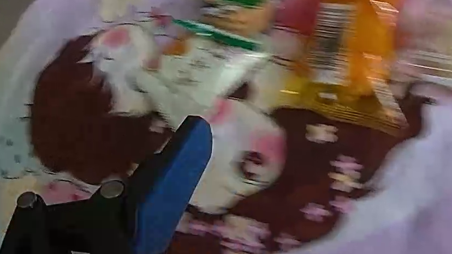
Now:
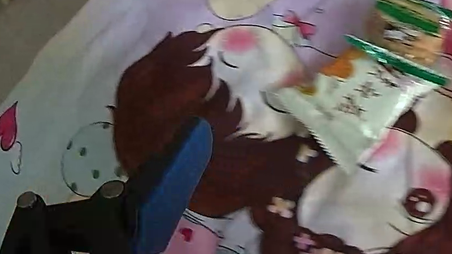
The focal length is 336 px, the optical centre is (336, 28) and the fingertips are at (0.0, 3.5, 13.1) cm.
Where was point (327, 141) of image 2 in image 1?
[171, 113]
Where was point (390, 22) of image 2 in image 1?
[212, 2]
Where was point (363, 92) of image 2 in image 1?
[197, 66]
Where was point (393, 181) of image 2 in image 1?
[226, 145]
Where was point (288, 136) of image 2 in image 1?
[148, 112]
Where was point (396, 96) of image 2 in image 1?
[222, 67]
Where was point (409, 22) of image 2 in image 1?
out of view
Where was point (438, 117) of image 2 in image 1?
[274, 85]
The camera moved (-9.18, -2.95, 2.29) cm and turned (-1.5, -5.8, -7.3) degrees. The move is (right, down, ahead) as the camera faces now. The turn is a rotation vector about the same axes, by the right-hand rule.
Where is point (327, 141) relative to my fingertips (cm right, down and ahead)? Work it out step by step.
Match in image 1: (171, 113)
Lens distortion: too large to triangulate
Depth ≈ 18.7 cm
Right of the camera ≈ -0.5 cm
Down from the camera ≈ 6.6 cm
Offset = (right, down, depth) - fingertips = (-0.5, 6.6, 18.7) - (0.0, 3.5, 13.1) = (-0.5, 3.1, 5.6) cm
Is that point where the fingertips would close? no
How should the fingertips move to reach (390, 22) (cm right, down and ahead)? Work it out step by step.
Match in image 1: (212, 2)
Lens distortion: small
Without the rotation = (212, 2) rotated by (1.5, 5.8, 7.3) degrees = (254, -19)
Shift in x = 254 - 390 = -136 px
Pixels from centre = 254 - 336 = -82 px
Depth = (focal length * move right - pixels from centre * move ahead) / shift = (336 * (-9.18) - (-82) * 2.29) / (-136) = (-3084.48 - (-187.78)) / (-136) = -2896.7 / (-136) = 21.3 cm
Right of the camera = (x - centre x) * depth / focal length = (390 - 336) * 21.3 / 336 = 3.4 cm
Down from the camera = (y - centre y) * depth / focal length = (22 - 28) * 21.3 / 336 = -0.4 cm
Offset = (right, down, depth) - fingertips = (3.4, -0.4, 21.3) - (0.0, 3.5, 13.1) = (3.4, -3.9, 8.2) cm
Is that point where the fingertips would close? no
